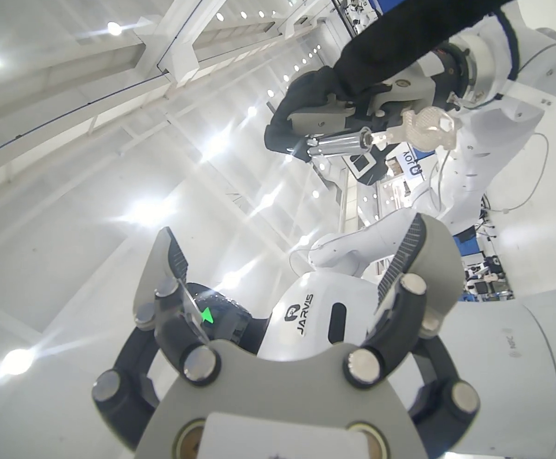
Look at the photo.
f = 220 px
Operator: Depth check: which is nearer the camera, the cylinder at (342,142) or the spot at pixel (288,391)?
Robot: the spot at pixel (288,391)
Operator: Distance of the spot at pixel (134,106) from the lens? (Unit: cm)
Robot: roughly 327.1 cm
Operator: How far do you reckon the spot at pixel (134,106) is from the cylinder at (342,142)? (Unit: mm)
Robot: roughly 4277 mm
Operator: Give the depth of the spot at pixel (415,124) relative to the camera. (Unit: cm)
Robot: roughly 16.5 cm
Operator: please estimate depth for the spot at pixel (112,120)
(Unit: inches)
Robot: roughly 123.8 in
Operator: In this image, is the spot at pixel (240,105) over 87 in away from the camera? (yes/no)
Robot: yes
